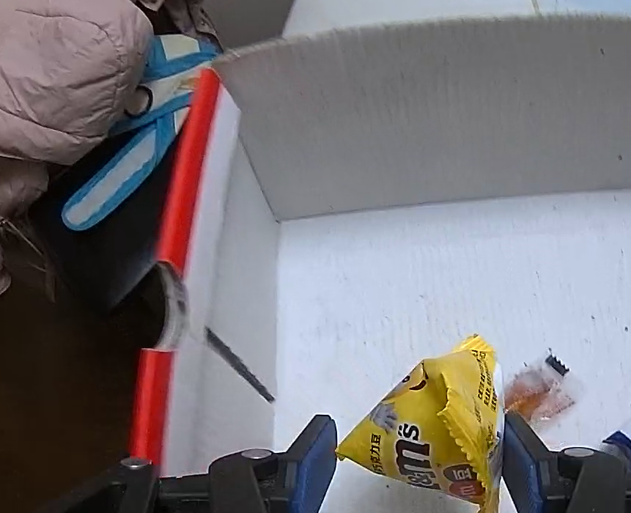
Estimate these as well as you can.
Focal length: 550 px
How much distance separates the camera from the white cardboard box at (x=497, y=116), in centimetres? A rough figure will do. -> Approximately 23 centimetres.
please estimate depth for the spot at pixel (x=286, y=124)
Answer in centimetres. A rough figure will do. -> Approximately 24 centimetres.
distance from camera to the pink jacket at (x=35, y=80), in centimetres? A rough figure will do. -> Approximately 66 centimetres.
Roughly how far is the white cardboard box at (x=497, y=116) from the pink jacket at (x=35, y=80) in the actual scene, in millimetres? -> Approximately 663 millimetres.
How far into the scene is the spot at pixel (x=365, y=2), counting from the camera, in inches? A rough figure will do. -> Approximately 16 inches.
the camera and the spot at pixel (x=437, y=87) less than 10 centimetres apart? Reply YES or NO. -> NO.
